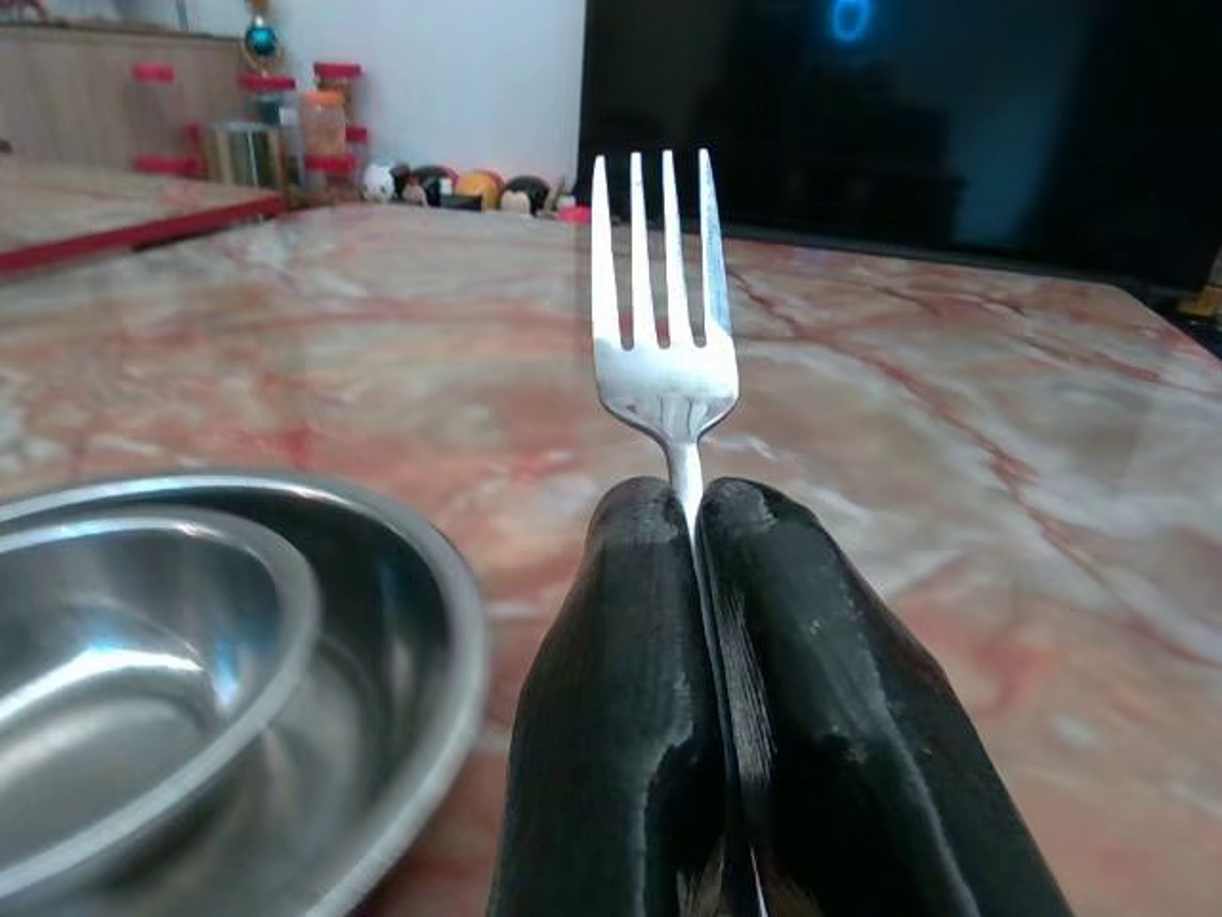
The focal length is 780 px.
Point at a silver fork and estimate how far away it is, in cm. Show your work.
Pixel: (676, 390)
Opposite edges: (595, 352), (729, 337)
Size in pixels = √((729 - 595)² + (352 - 337)²) = 135 px
Real size ≈ 2.3 cm
Depth = focal length · real size / size in pixels = 780 · 2.3 / 135 = 13.3 cm
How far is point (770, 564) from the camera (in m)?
0.072
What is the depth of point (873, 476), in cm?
37.2
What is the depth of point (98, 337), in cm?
48.7
